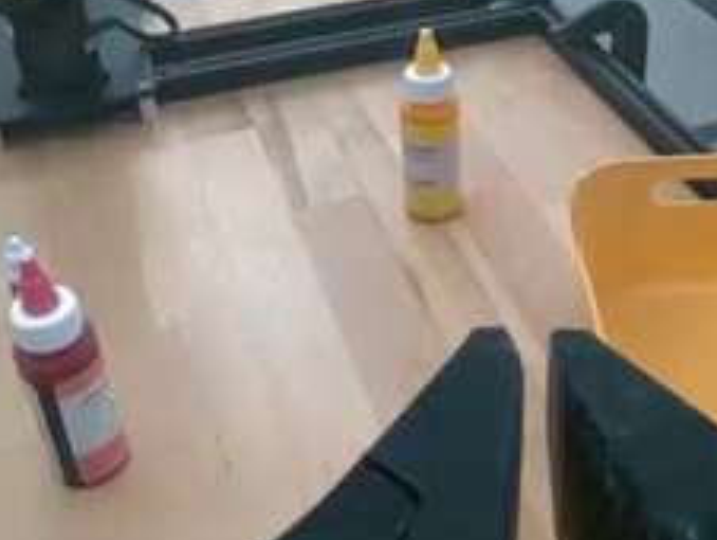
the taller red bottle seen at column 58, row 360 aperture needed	1.3 inches
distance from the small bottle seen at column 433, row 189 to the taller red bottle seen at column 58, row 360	10.2 inches
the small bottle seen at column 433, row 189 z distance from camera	24.5 inches
